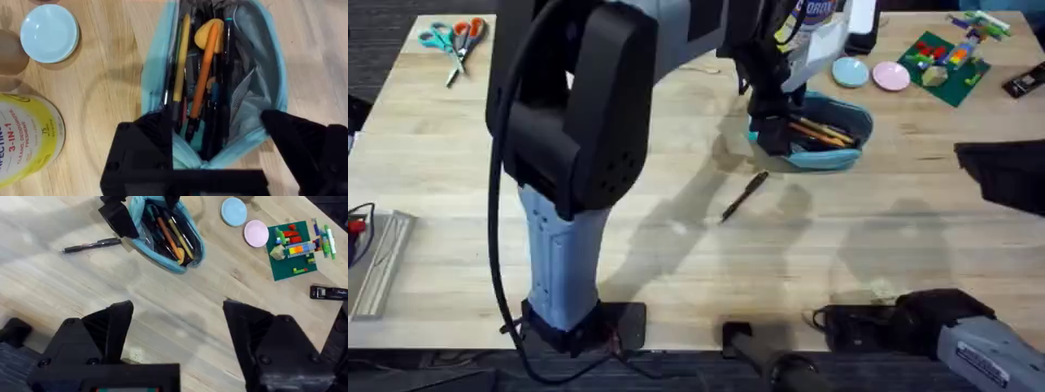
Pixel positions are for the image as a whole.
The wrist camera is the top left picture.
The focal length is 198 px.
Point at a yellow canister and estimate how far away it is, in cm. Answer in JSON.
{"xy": [22, 135], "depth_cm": 20.2}
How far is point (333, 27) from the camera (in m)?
0.255
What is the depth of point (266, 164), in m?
0.258
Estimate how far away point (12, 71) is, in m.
0.269
